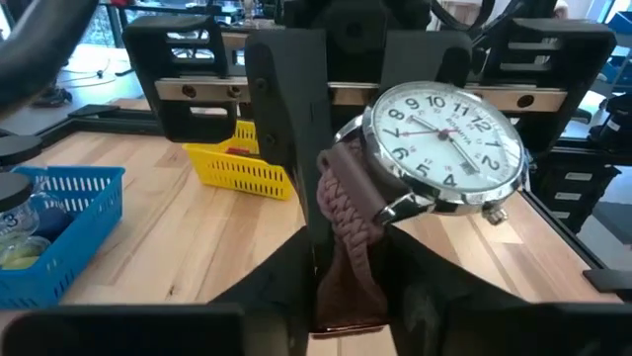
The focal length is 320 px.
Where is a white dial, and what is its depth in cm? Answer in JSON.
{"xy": [448, 137], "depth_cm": 7.4}
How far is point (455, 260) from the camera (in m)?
0.337
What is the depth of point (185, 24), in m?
0.122
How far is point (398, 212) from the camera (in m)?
0.070
